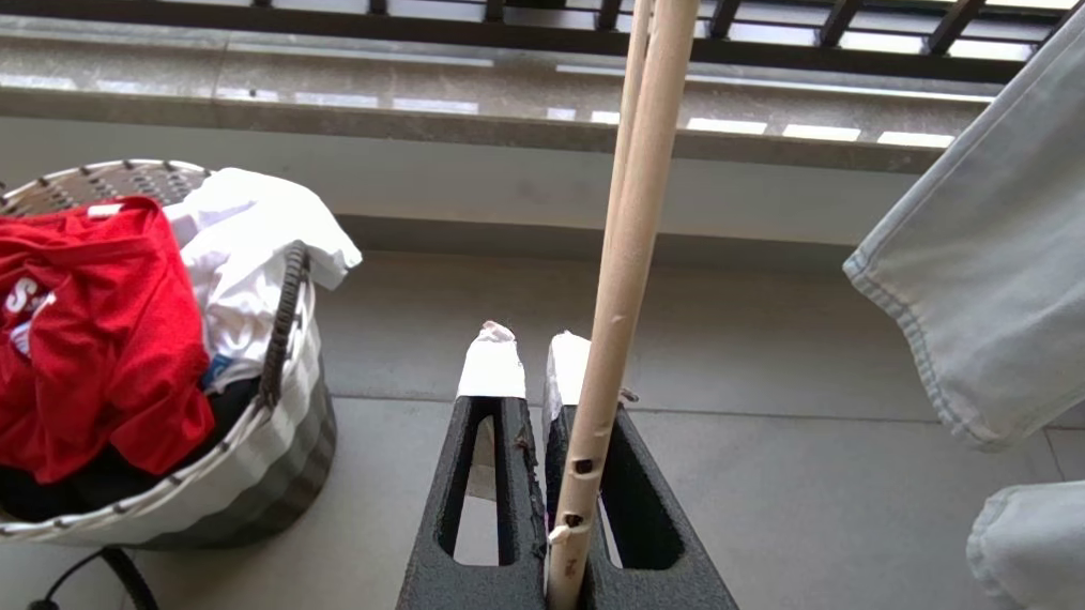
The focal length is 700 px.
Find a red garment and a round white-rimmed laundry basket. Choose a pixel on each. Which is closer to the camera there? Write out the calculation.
Red garment: at (35, 363), depth: about 48.5 cm
Round white-rimmed laundry basket: at (226, 502), depth: about 62.3 cm
Comparison: 48.5 < 62.3
Closer: red garment
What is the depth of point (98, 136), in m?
0.831
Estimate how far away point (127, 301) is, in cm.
51.8
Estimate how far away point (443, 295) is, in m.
1.002
